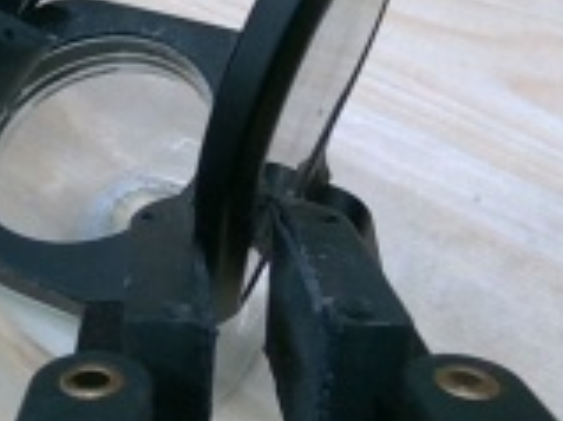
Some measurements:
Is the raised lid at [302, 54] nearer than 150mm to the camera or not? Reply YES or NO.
YES.
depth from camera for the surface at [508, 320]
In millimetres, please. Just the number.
227
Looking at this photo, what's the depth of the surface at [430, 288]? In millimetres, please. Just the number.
233
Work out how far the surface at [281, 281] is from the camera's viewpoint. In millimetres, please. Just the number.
93
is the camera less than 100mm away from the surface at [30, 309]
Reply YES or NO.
NO.
